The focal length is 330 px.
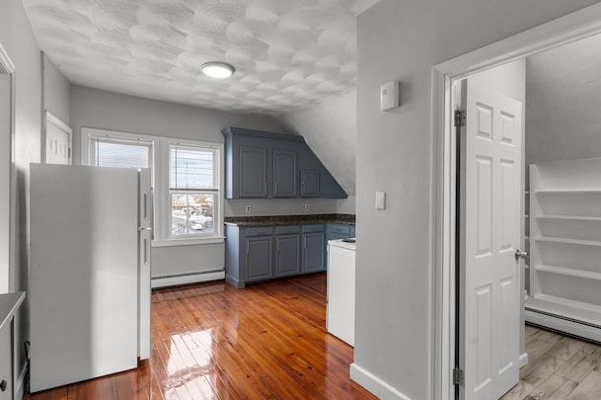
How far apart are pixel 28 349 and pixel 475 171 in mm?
3171

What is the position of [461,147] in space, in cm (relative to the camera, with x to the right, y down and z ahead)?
(90, -29, 185)

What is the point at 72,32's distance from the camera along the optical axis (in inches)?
102

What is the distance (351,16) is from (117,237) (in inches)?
92.2

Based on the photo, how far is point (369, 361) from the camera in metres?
2.24

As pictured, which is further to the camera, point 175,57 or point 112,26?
point 175,57

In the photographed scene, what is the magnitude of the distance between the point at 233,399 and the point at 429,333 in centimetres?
129

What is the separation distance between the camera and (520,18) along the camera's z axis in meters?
1.42

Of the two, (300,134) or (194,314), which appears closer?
(194,314)

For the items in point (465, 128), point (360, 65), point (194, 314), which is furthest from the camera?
point (194, 314)

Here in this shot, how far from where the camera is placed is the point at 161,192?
4.53 meters

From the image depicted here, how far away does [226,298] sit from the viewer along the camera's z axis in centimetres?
417

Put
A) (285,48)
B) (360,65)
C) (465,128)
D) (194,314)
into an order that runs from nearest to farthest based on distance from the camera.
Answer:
1. (465,128)
2. (360,65)
3. (285,48)
4. (194,314)

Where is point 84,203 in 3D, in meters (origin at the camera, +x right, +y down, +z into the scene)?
(-1.53, 0.03, 2.34)

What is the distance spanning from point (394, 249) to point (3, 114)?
245 centimetres

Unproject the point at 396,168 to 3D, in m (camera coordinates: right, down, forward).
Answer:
(0.59, -0.20, 2.04)

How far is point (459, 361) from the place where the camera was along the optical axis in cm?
188

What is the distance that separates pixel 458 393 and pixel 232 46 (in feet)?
9.83

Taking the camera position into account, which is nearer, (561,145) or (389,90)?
(389,90)

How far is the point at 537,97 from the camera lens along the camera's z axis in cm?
286

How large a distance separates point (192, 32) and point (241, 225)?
8.71 ft

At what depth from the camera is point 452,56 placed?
1.71 metres

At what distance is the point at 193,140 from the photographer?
475 cm
